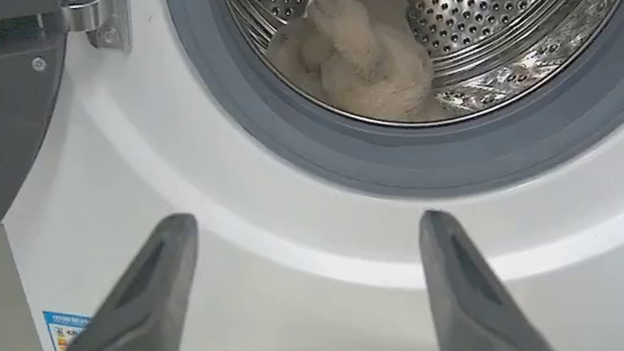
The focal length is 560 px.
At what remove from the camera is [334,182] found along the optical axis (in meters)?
0.43

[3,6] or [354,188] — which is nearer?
[3,6]

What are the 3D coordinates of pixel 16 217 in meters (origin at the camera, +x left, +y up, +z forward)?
(0.238, -0.034, 0.444)

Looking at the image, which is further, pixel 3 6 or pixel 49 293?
pixel 49 293

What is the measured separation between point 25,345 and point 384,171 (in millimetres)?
491

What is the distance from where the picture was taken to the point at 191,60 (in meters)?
0.38

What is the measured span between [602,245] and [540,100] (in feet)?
0.40

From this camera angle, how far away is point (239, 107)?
0.39 meters

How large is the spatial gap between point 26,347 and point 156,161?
0.37 metres

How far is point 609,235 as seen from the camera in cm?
41.3

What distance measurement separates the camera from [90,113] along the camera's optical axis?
0.39 m

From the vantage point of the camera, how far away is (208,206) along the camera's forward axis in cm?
43.9

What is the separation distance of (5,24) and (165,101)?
0.12 meters

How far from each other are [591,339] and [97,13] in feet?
1.52

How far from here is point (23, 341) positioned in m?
0.65

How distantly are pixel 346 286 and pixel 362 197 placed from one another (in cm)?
8.0

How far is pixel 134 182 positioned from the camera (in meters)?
0.41

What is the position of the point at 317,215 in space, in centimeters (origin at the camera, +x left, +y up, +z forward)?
(-0.2, -3.3, 44.3)

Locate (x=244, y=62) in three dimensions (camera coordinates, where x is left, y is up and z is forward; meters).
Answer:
(0.049, 0.079, 0.392)

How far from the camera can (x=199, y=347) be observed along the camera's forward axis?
0.52 meters
